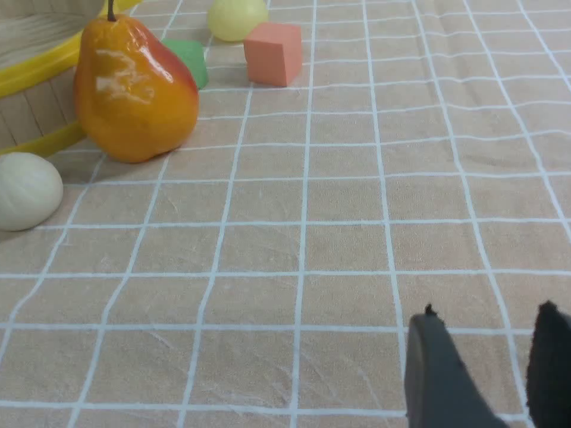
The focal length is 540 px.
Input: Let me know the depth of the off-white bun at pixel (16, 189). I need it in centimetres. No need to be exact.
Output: From the lens, the off-white bun at pixel (16, 189) is about 32 cm away.
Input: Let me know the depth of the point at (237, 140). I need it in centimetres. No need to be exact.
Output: From the lens, the point at (237, 140) is about 39 cm away.
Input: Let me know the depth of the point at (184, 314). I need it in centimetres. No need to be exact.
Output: From the lens, the point at (184, 314) is about 28 cm away.
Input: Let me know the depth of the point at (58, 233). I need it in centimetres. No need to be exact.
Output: From the lens, the point at (58, 233) is about 34 cm away.
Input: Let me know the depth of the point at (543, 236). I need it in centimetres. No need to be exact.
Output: From the lens, the point at (543, 236) is about 30 cm away.
